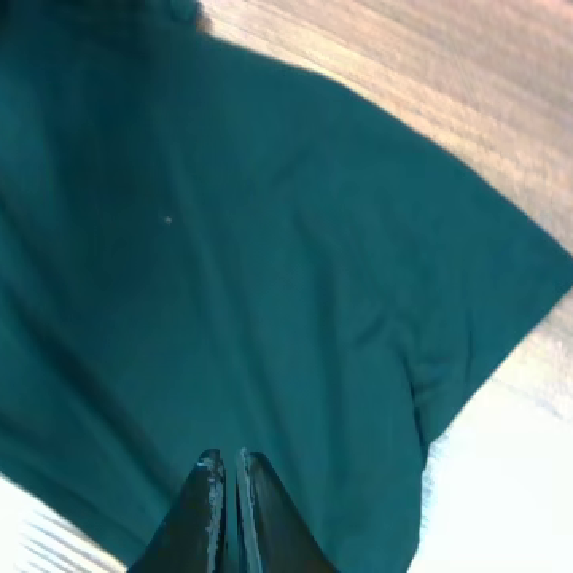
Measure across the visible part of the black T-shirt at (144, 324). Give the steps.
Physical size ~ 37.9 cm
Edges: (86, 530), (224, 43)
Size in the image = sqrt((224 - 86)**2 + (530 - 43)**2) = 506 px
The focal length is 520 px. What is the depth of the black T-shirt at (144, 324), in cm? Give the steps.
Depth = focal length * physical size / size in the image = 520 * 37.9 / 506 = 38.9 cm
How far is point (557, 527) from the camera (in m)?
0.362
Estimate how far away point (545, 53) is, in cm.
43.3
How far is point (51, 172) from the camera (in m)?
0.388
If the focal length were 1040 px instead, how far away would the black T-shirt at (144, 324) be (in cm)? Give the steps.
Depth = focal length * physical size / size in the image = 1040 * 37.9 / 506 = 77.9 cm
